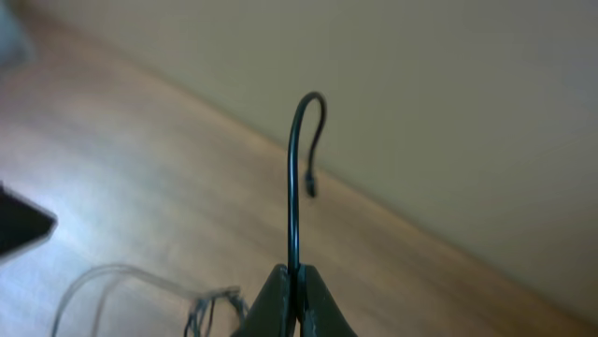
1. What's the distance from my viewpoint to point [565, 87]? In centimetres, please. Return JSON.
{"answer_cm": 39.9}
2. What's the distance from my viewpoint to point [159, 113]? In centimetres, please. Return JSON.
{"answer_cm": 61.1}
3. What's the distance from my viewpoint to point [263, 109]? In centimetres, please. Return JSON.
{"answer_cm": 64.0}
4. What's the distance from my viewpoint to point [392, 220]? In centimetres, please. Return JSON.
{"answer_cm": 63.3}
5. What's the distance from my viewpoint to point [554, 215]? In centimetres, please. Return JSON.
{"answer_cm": 51.9}
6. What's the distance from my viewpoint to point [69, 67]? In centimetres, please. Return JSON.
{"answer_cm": 61.2}
